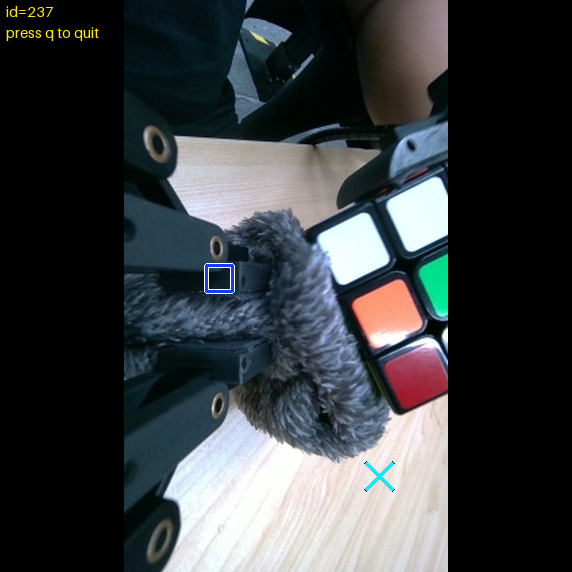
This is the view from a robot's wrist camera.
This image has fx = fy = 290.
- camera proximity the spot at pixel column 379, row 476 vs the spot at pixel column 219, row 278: the spot at pixel column 219, row 278
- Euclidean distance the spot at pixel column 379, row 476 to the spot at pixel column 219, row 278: 28.7 centimeters
